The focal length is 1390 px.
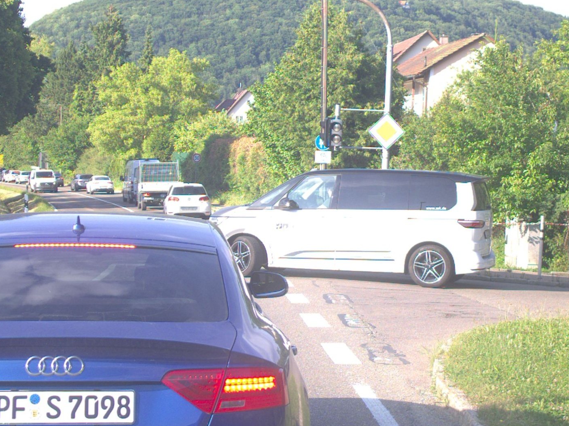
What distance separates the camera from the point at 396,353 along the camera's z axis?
12.9 m

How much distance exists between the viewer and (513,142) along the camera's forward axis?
27.8 metres

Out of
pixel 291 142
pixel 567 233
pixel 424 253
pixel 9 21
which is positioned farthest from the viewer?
pixel 9 21

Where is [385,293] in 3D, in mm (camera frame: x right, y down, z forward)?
(1483, 1169, 20454)

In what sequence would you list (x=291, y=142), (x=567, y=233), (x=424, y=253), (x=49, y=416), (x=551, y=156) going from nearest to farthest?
(x=49, y=416)
(x=424, y=253)
(x=551, y=156)
(x=567, y=233)
(x=291, y=142)

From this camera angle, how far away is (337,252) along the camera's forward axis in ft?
74.9

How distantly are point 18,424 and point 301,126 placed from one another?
48823 millimetres

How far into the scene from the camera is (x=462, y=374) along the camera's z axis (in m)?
10.3

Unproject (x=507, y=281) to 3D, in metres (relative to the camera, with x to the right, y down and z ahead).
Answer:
(4.02, 1.23, 25.18)

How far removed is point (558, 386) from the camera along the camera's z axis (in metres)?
10.0

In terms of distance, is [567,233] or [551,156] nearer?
[551,156]

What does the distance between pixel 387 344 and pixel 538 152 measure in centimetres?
1499

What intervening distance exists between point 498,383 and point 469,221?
488 inches

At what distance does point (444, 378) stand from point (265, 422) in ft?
19.7

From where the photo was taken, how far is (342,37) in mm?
53366

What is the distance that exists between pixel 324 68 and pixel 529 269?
26.9m

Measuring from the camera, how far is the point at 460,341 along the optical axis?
46.2 ft

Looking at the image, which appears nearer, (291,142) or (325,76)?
(325,76)

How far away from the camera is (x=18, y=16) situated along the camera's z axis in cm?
7130

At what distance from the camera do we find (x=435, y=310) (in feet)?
59.3

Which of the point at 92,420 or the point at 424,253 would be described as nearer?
the point at 92,420

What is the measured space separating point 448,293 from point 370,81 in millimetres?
33234

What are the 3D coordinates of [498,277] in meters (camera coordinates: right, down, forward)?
(3.85, 1.15, 25.17)
